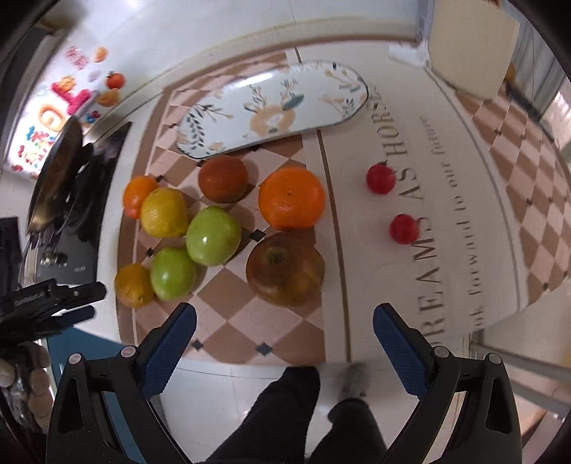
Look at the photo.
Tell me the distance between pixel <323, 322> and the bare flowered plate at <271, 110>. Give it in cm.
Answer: 27.6 cm
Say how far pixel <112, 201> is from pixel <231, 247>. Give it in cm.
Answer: 32.3 cm
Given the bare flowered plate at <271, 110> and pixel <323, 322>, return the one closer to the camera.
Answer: pixel <323, 322>
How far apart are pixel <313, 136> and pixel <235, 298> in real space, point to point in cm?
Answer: 21.3 cm
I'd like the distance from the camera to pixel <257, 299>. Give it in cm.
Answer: 22.0 cm
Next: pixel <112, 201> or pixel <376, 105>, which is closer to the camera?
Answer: pixel <376, 105>
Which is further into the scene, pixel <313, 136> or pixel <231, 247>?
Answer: pixel <313, 136>
